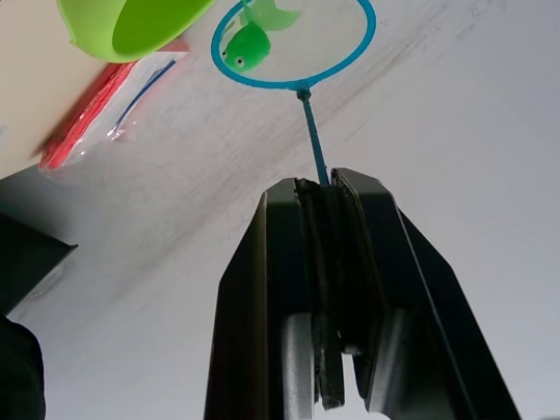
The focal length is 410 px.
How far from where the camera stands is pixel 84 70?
426 mm

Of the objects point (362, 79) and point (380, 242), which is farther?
point (362, 79)

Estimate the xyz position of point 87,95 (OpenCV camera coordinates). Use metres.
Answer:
(-0.242, -0.145, 0.508)

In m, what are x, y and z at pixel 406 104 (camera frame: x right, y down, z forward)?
(0.181, -0.151, 0.573)

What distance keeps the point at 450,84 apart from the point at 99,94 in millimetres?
458

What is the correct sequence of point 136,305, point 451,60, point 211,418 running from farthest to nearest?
1. point 136,305
2. point 451,60
3. point 211,418

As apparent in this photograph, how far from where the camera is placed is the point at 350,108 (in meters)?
0.59

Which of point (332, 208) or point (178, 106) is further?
point (178, 106)

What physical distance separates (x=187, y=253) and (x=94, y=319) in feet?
0.87

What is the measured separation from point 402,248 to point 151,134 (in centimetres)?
69.5

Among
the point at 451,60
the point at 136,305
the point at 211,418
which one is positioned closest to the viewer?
the point at 211,418

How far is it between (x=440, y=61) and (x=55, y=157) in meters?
0.58

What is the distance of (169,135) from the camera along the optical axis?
699 mm

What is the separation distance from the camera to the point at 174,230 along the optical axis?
2.591 feet

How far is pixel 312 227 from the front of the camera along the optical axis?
0.07 meters

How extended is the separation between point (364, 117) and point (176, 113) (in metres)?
0.31

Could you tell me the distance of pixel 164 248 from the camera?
80.7 centimetres

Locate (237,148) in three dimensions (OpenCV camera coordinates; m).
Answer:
(-0.073, -0.106, 0.697)

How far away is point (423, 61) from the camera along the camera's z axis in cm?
55.4

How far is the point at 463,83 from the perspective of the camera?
548 mm

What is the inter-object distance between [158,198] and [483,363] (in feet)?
2.46

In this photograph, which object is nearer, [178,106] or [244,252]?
[244,252]

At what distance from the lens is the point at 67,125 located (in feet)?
1.72
